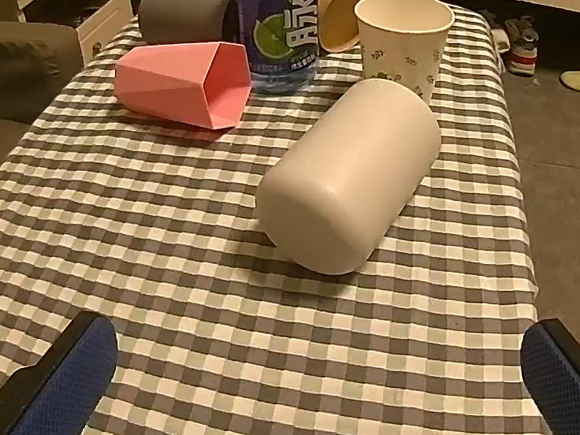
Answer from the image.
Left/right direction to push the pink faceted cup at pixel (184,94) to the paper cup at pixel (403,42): right.
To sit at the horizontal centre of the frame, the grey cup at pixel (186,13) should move right.
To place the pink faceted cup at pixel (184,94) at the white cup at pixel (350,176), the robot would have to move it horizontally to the right in the image.
